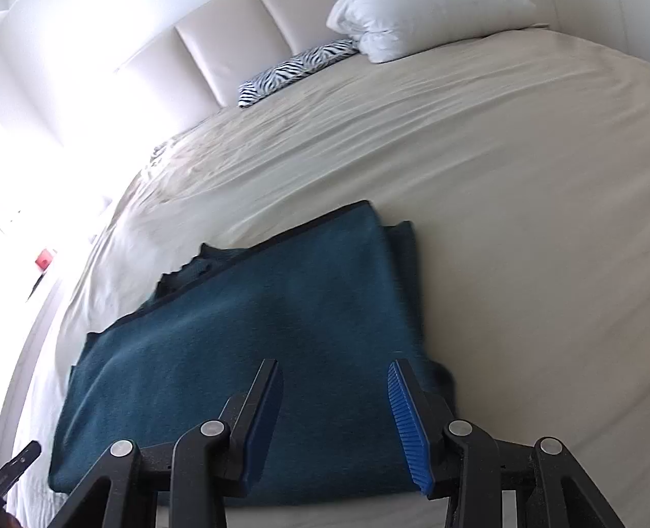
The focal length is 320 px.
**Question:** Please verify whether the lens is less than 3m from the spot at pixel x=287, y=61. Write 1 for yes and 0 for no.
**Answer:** 1

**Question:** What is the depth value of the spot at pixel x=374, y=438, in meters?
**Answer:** Roughly 0.166m.

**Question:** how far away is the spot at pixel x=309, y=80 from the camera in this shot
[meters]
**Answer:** I'd say 1.106m.

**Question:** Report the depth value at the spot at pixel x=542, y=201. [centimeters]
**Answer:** 23.5cm or so.

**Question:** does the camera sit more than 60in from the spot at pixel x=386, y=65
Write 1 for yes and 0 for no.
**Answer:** 0

